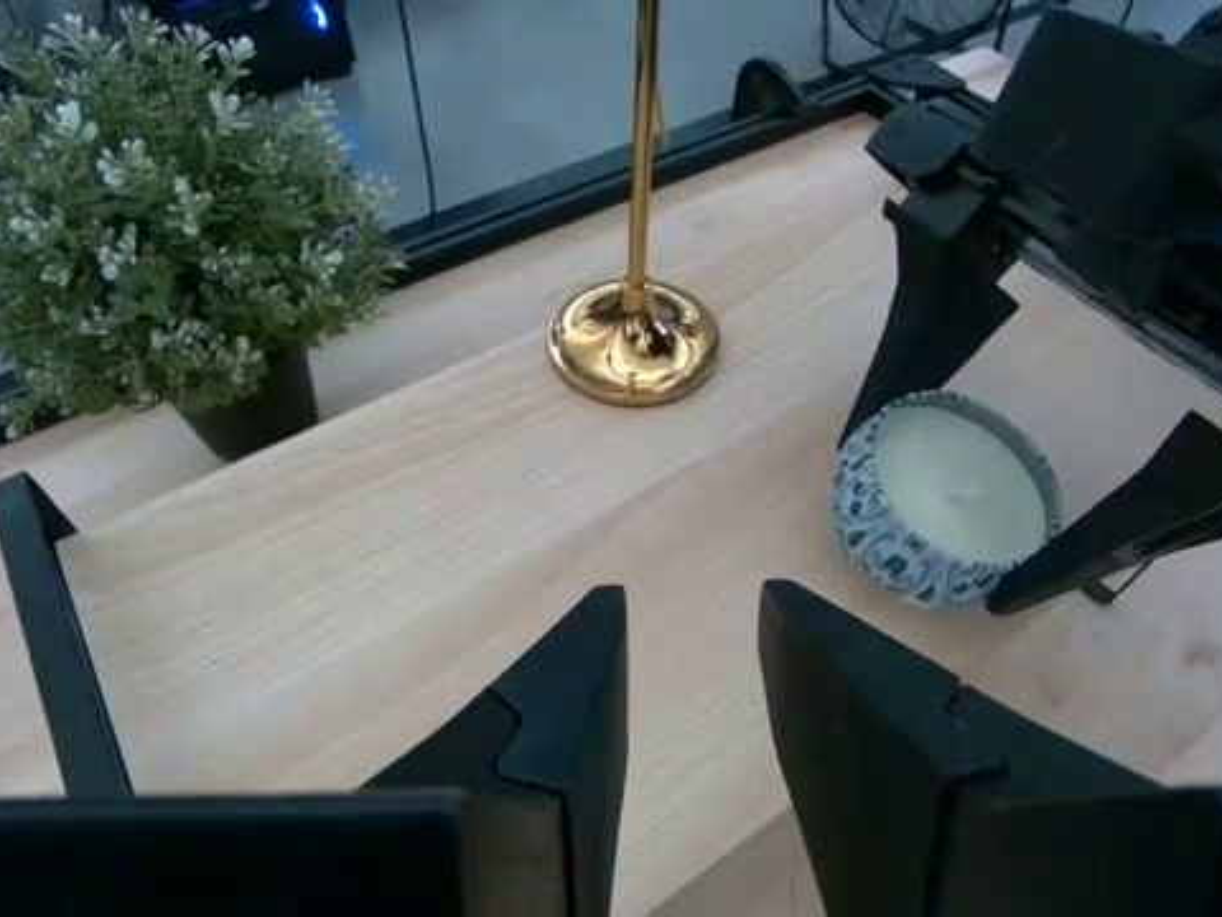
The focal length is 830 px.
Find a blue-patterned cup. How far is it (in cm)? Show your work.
Position in the image: (917, 447)
Edge pixels: (870, 420), (1006, 572)
Apparent size = sqrt((1006 - 870)**2 + (572 - 420)**2) = 204 px
Actual size ~ 5.8 cm
Distance from the camera = focal length * actual size / apparent size = 830 * 5.8 / 204 = 23.6 cm
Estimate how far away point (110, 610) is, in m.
0.257
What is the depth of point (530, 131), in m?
2.247
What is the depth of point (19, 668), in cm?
38.7
